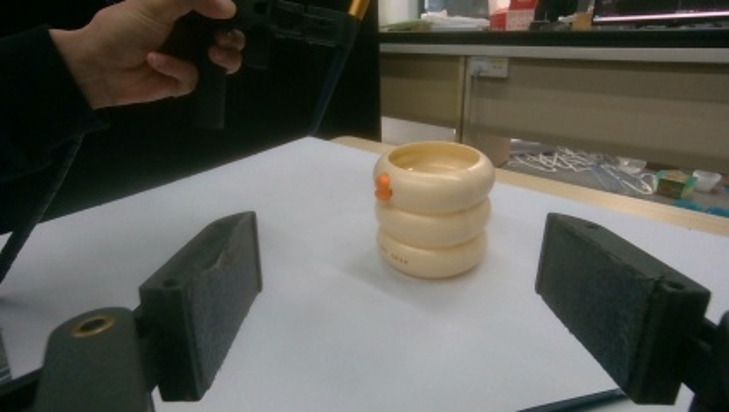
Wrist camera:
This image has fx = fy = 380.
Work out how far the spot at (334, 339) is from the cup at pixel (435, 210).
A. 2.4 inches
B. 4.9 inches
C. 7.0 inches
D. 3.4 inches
B
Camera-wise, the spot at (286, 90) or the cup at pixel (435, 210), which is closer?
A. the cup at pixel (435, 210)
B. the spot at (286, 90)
A
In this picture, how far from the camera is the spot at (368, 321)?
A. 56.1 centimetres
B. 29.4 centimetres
B
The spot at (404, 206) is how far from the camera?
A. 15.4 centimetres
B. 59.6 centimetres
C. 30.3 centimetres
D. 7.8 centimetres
C
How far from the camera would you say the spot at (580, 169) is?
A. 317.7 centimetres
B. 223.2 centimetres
B
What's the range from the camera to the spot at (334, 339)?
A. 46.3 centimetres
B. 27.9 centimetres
B
